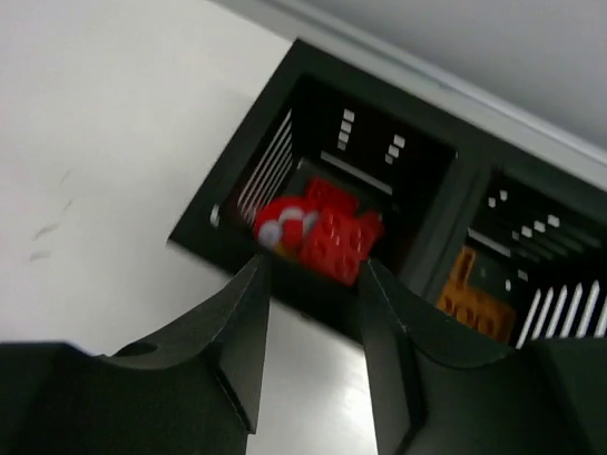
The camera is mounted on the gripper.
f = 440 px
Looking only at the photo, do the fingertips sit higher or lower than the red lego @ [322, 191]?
Lower.
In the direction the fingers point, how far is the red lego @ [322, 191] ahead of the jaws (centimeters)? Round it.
Roughly 10 centimeters.
